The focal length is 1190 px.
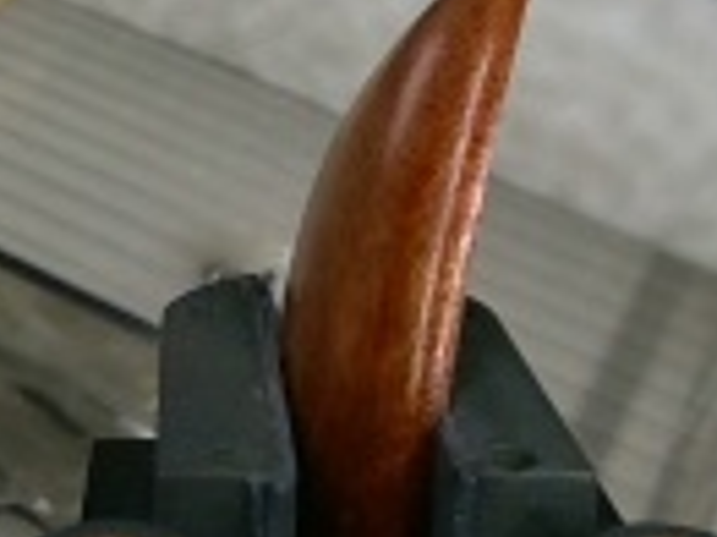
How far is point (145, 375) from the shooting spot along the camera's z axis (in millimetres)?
174

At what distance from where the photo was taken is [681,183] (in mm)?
311

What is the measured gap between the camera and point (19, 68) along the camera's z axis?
1.089 feet

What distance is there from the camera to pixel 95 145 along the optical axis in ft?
1.04

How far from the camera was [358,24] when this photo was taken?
1.054 feet

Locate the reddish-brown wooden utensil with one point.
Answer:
[385, 326]

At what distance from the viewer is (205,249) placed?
0.30 metres

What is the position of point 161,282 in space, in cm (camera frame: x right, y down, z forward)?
(-4.9, 0.3, 28.7)

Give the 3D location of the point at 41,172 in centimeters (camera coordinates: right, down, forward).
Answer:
(-8.4, -2.5, 30.5)

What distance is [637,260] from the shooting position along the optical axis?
32.1 cm

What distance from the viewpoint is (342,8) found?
12.61 inches
